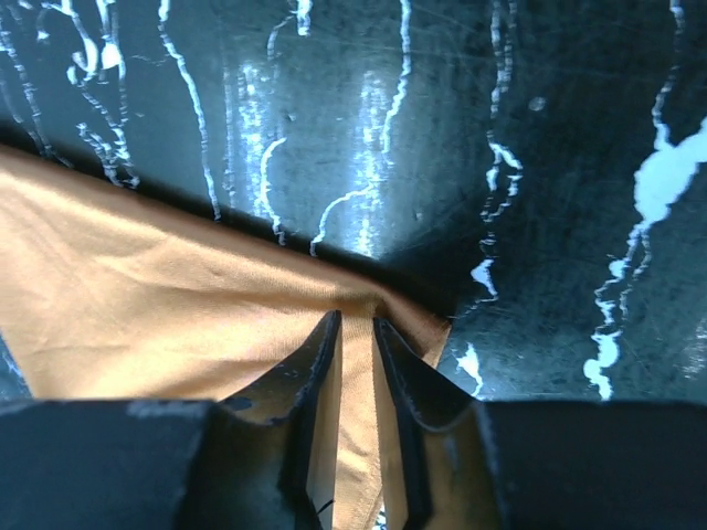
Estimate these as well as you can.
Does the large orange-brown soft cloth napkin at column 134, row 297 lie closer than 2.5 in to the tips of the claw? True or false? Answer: false
